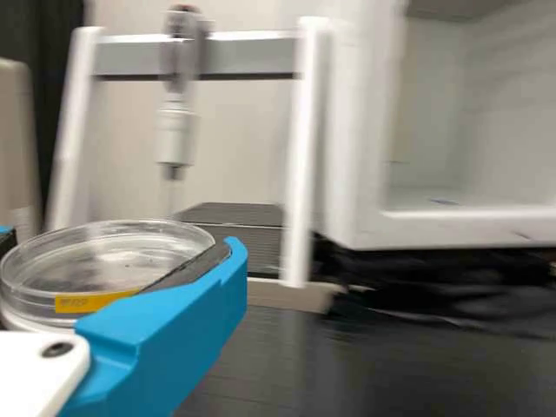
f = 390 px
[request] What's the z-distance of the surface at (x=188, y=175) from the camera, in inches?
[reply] 43.2 in
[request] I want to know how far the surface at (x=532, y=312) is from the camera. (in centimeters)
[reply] 38.7 cm
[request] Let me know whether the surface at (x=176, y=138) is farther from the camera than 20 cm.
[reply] yes
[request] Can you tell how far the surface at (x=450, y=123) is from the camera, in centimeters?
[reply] 59.3 cm
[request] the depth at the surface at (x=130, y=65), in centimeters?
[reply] 44.7 cm
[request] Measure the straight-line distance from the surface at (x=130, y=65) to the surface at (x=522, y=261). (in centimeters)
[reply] 48.2 cm
